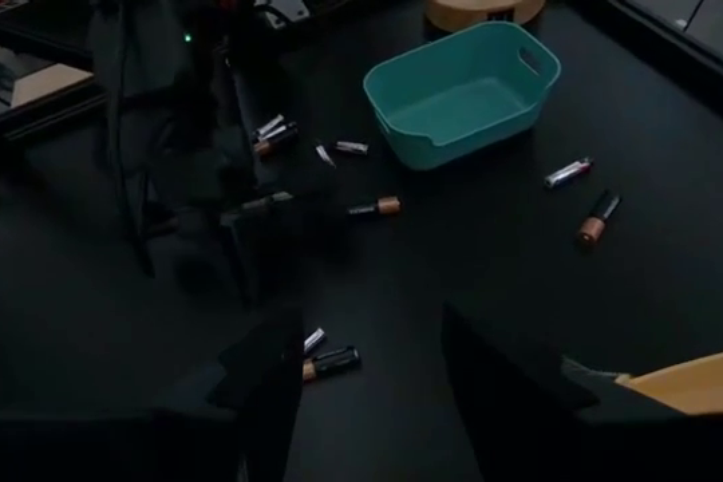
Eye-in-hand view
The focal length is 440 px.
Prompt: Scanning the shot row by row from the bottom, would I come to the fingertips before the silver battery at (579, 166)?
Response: Yes.

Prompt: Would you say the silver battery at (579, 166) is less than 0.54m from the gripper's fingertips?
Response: Yes.

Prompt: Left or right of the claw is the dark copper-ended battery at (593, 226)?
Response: Right.

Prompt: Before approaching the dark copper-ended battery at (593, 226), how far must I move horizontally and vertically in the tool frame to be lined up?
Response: Right: 0.19m, down: 0.05m.

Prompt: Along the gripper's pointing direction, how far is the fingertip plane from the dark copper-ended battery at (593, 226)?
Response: 0.22m.

